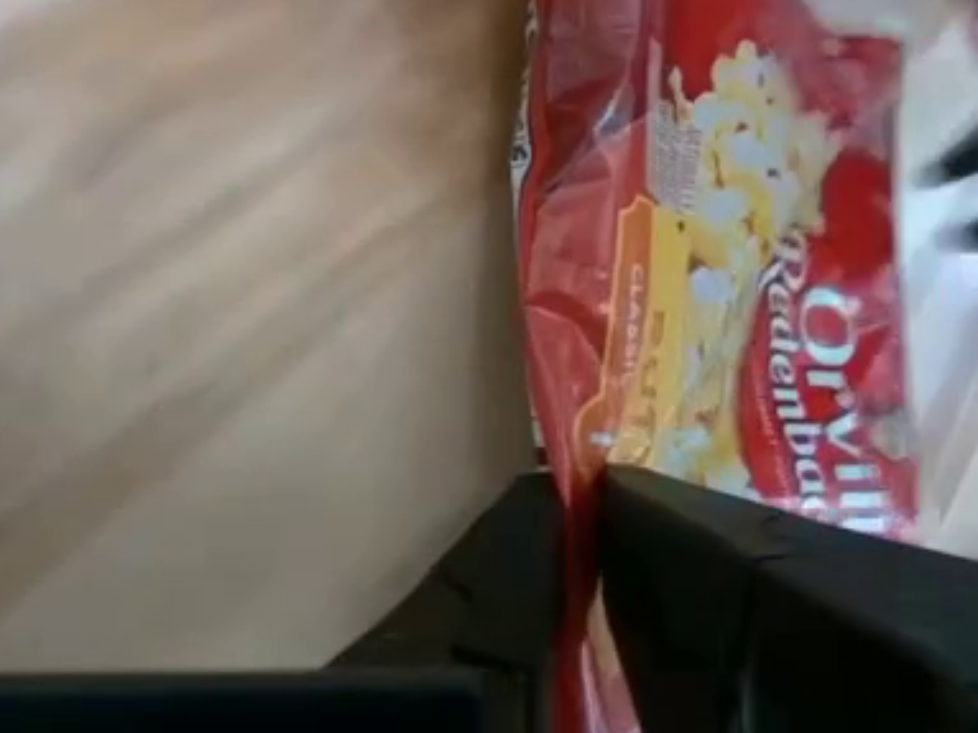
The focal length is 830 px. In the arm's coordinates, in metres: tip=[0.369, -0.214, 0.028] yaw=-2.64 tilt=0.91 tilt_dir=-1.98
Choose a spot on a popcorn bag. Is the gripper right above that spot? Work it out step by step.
Popcorn bag: pixel (731, 277)
Where the gripper would land: (446, 506)
Gap right in the picture ≈ 0.034 m
Gap up in the picture ≈ 0.036 m
Picture right, in the arm's axes = (cos(yaw), sin(yaw)) = (cos(-2.64), sin(-2.64)) = (-0.877, -0.481)
Picture up, in the arm's axes = (-sin(yaw), cos(yaw)) = (0.481, -0.877)
Move = gap right × picture right + gap up × picture up = 0.034 × (-0.877, -0.481) + 0.036 × (0.481, -0.877) = (-0.013, -0.048) m
Goal = tip + move = (0.369, -0.214) + (-0.013, -0.048) = (0.356, -0.262) m
Length of the move = √((-0.013)² + (-0.048)²) = 0.050 m
Lined up (within 0.02 m)? 0.050 ≥ 0.02, so no
